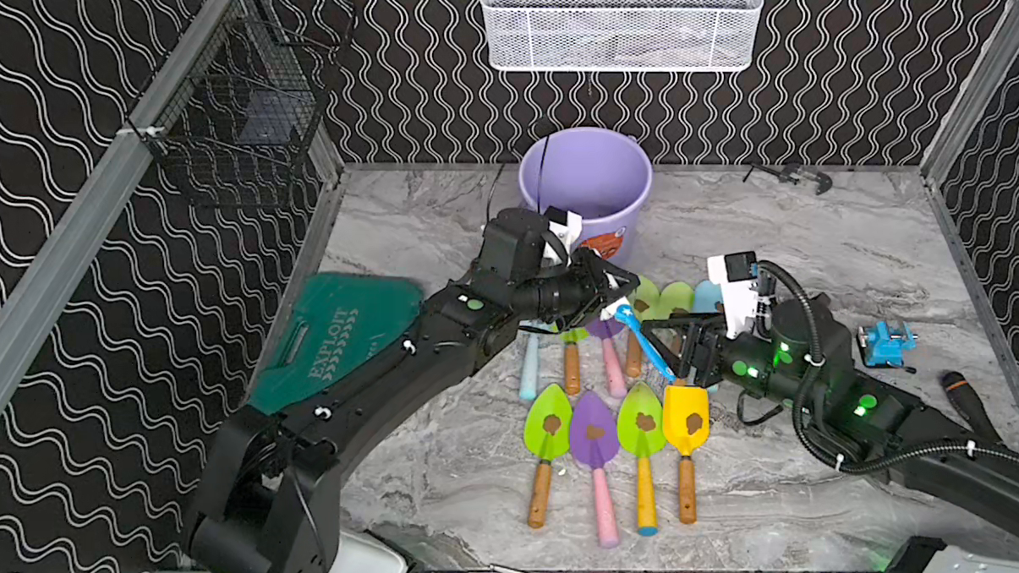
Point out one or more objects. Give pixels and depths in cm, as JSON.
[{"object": "lime front trowel wooden handle", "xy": [549, 422], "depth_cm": 90.5}, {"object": "small blue clamp tool", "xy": [887, 341], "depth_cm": 92.8}, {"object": "black orange screwdriver handle", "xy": [959, 396], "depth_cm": 90.9}, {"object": "green plastic tool case", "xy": [336, 309], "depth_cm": 96.9}, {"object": "lime front trowel yellow handle", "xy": [640, 420], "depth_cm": 90.7}]
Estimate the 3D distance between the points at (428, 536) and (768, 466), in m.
0.465
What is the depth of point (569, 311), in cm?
72.7
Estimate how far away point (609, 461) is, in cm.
87.6
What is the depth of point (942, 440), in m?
0.539
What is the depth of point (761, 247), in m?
1.111
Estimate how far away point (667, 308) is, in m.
1.033
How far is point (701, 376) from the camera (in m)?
0.662
